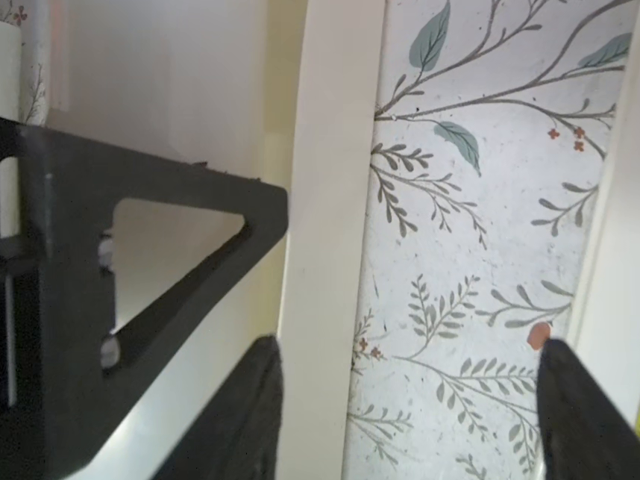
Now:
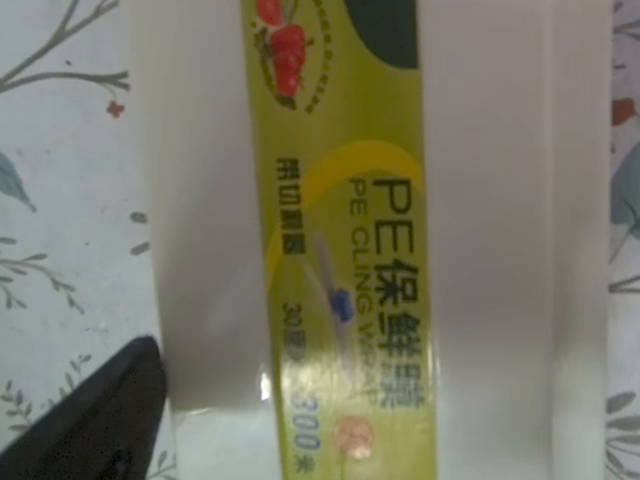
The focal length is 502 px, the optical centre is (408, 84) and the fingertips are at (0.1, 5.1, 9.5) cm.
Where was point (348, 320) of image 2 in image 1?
out of view
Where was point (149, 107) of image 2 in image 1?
[631, 137]
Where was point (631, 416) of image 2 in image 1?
out of view
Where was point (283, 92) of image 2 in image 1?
out of view
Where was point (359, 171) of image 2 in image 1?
out of view
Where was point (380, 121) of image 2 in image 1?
out of view
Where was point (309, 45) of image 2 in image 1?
out of view
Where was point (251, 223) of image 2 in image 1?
out of view
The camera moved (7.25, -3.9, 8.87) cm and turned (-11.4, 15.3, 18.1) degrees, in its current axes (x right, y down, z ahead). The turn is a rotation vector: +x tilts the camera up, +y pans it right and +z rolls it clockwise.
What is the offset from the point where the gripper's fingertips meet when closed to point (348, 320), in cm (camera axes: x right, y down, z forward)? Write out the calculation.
Same point in image 1: out of view, so can't triangulate
Estimated depth ≈ 9.3 cm
Right of the camera ≈ -1.1 cm
Down from the camera ≈ 4.1 cm
Offset = (right, down, depth) - fingertips = (-1.1, 4.1, 9.3) - (0.1, 5.1, 9.5) = (-1.2, -1.0, -0.2) cm
Would closing now pinch that exact spot? yes
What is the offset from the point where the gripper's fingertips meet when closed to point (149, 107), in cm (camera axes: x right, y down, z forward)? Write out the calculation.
Same point in image 1: (631, 137)
Lens distortion: small
Without the rotation = (631, 137) rotated by (11.4, -15.3, -18.1) degrees = (477, -9)
Shift in x = 477 - 149 = 328 px
Pixels from centre = 477 - 408 = 69 px
Depth = (focal length · move right - pixels from centre · move ahead) / shift = (502 · 7.25 - 69 · 8.87) / 328 = (3639.5 - 612.03) / 328 = 3027.47 / 328 = 9.2 cm
Right of the camera = (x - centre x) · depth / focal length = (149 - 408) · 9.2 / 502 = -4.7 cm
Down from the camera = (y - centre y) · depth / focal length = (107 - 84) · 9.2 / 502 = 0.4 cm
Offset = (right, down, depth) - fingertips = (-4.7, 0.4, 9.2) - (0.1, 5.1, 9.5) = (-4.8, -4.7, -0.3) cm
Would closing now pinch that exact spot? no
